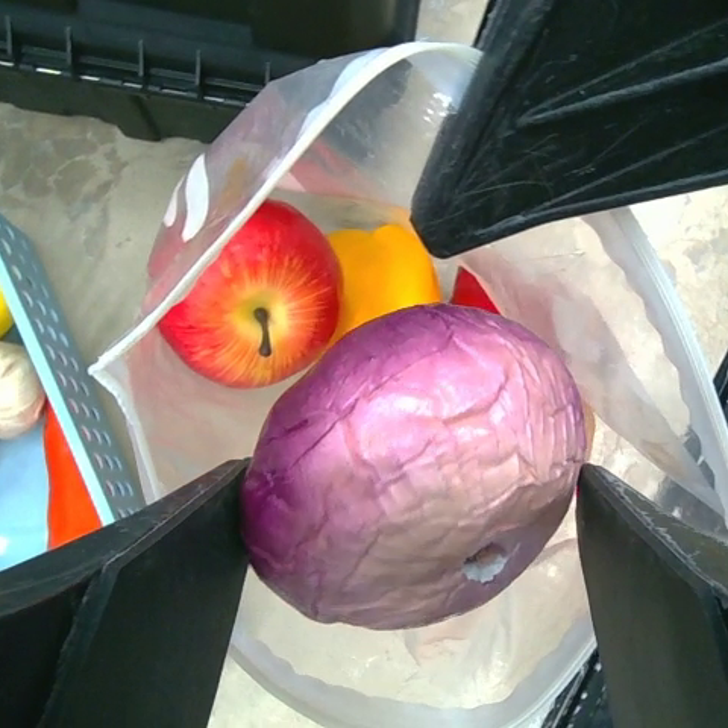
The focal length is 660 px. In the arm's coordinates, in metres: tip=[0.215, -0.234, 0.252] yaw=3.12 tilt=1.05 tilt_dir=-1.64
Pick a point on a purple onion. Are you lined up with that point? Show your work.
Purple onion: pixel (416, 463)
Where the gripper would land, going straight down: (416, 475)
Error right in the image ≈ -0.001 m
Error up in the image ≈ 0.001 m
Image right, in the arm's axes = (cos(yaw), sin(yaw)) = (cos(3.12), sin(3.12)) = (-1.000, 0.022)
Image up, in the arm's axes = (-sin(yaw), cos(yaw)) = (-0.022, -1.000)
Move = error right × image right + error up × image up = -0.001 × (-1.000, 0.022) + 0.001 × (-0.022, -1.000) = (0.001, -0.001) m
Goal = tip + move = (0.215, -0.234) + (0.001, -0.001) = (0.216, -0.235) m
Distance to move = √(0.001² + (-0.001)²) = 0.001 m
Lined up (within 0.02 m)? 0.001 < 0.02, so yes
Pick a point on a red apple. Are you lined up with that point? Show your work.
Red apple: pixel (254, 293)
Where the gripper would land, going straight down: (416, 475)
Error right in the image ≈ -0.055 m
Error up in the image ≈ 0.069 m
Image right, in the arm's axes = (cos(yaw), sin(yaw)) = (cos(3.12), sin(3.12)) = (-1.000, 0.022)
Image up, in the arm's axes = (-sin(yaw), cos(yaw)) = (-0.022, -1.000)
Move = error right × image right + error up × image up = -0.055 × (-1.000, 0.022) + 0.069 × (-0.022, -1.000) = (0.053, -0.070) m
Goal = tip + move = (0.215, -0.234) + (0.053, -0.070) = (0.268, -0.304) m
Distance to move = √(0.053² + (-0.070)²) = 0.088 m
Lined up (within 0.02 m)? 0.088 ≥ 0.02, so no
